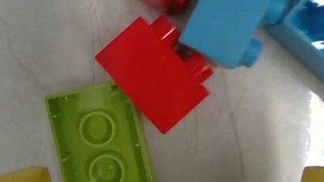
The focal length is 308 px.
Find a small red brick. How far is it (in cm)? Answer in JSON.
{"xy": [153, 74], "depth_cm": 9.2}
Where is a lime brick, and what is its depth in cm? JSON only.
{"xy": [104, 179], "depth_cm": 11.4}
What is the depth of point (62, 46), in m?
0.12
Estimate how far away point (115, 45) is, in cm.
9.2
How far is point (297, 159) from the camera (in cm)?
12.2
